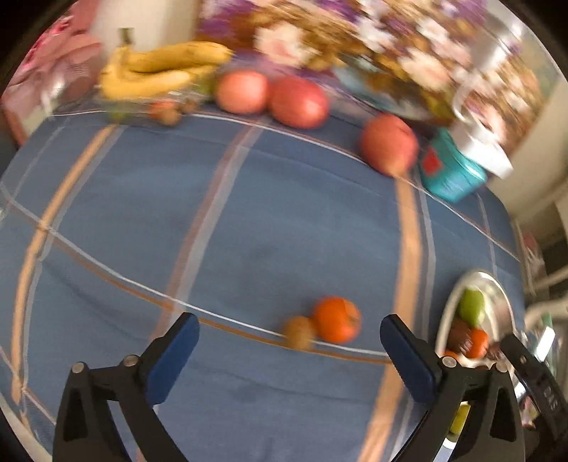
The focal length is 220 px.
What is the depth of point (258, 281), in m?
0.17
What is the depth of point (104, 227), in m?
0.16
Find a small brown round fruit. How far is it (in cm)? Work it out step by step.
Pixel: (298, 332)
Endpoints: (283, 333), (315, 333)
Span in pixels = 315 - 283 = 32 px
Actual span: about 2.2 cm
Depth = focal length * actual span / span in pixels = 220 * 2.2 / 32 = 15.1 cm
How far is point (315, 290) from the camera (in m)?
0.18
